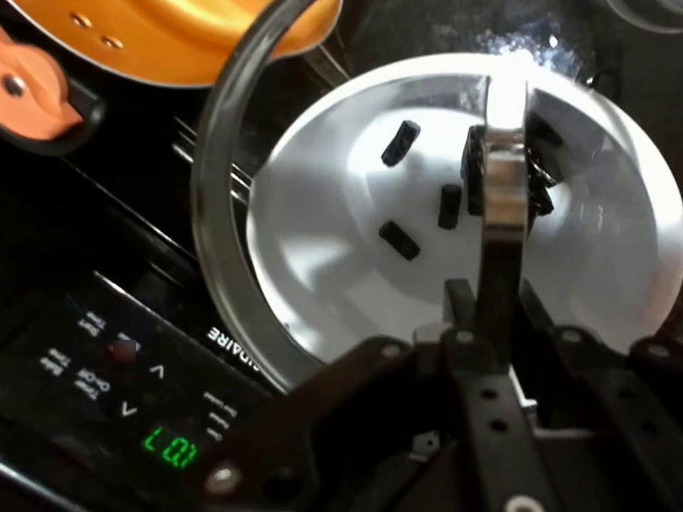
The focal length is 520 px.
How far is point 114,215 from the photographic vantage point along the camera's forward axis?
369 millimetres

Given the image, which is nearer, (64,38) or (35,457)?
(35,457)

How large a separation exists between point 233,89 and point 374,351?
0.360 ft

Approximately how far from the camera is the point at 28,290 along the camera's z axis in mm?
319

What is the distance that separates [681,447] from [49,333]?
323 mm

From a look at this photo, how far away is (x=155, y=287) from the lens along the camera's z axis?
0.361m

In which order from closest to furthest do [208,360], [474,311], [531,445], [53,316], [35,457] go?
1. [531,445]
2. [474,311]
3. [35,457]
4. [53,316]
5. [208,360]

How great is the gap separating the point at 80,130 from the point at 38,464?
0.612 ft

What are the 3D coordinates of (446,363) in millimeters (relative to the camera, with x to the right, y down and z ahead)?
(23, 24, 113)

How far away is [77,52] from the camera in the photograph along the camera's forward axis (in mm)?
321

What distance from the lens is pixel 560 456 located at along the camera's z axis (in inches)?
3.43

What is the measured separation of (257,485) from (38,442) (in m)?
0.259

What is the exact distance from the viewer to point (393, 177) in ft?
1.256

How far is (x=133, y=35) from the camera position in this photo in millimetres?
366

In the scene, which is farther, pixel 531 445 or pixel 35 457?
pixel 35 457

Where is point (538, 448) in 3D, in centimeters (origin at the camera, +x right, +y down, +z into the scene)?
(3.1, 3.0, 7.9)

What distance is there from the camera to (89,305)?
13.13 inches

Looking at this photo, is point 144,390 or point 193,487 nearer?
point 193,487

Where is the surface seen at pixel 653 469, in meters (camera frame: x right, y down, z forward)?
(0.045, 0.031, 0.072)

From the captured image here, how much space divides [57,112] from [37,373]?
148 mm

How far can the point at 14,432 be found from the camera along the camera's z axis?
0.939ft

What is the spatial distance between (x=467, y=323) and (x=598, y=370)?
0.038 meters

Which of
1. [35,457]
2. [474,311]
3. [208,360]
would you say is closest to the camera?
[474,311]
